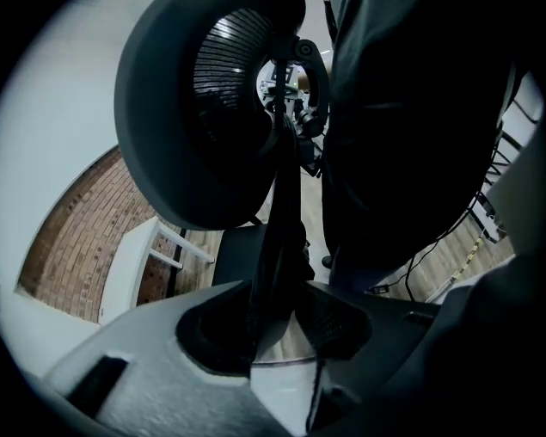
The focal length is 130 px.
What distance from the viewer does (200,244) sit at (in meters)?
1.507

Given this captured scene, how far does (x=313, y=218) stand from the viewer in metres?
1.208

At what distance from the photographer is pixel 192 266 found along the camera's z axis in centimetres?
132.3

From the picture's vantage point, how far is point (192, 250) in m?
1.059

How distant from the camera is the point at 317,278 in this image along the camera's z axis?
0.911m

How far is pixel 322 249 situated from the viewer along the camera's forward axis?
101.9cm

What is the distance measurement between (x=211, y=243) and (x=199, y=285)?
0.506 metres

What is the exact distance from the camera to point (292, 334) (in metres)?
0.724

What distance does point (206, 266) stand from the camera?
4.204 ft

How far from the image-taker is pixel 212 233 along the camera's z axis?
156.1 cm

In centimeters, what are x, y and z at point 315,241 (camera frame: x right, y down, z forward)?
(36.9, 19.6, 107.5)

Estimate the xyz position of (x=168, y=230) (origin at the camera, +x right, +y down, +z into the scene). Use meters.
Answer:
(-0.797, 0.097, 0.833)

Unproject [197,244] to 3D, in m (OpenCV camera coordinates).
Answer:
(-0.974, 0.340, 1.526)
